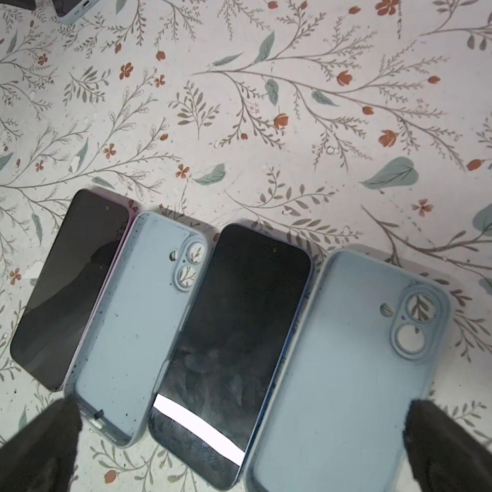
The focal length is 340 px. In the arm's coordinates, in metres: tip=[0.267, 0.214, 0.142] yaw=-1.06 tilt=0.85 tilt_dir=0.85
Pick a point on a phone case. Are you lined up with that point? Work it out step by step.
Phone case: at (145, 299)
Going straight down, the gripper lands at: (316, 379)
Offset right in the image ≈ -0.126 m
Offset up in the image ≈ 0.051 m
Image right, in the arm's axes = (cos(yaw), sin(yaw)) = (cos(-1.06), sin(-1.06)) = (0.489, -0.872)
Image up, in the arm's axes = (-sin(yaw), cos(yaw)) = (0.872, 0.489)
Move = offset right * image right + offset up * image up = -0.126 * (0.489, -0.872) + 0.051 * (0.872, 0.489) = (-0.017, 0.135) m
Target = tip + move = (0.267, 0.214) + (-0.017, 0.135) = (0.250, 0.349) m
Distance to move = sqrt((-0.017)^2 + 0.135^2) = 0.136 m
Lined up (within 0.02 m)? 0.136 >= 0.02, so no
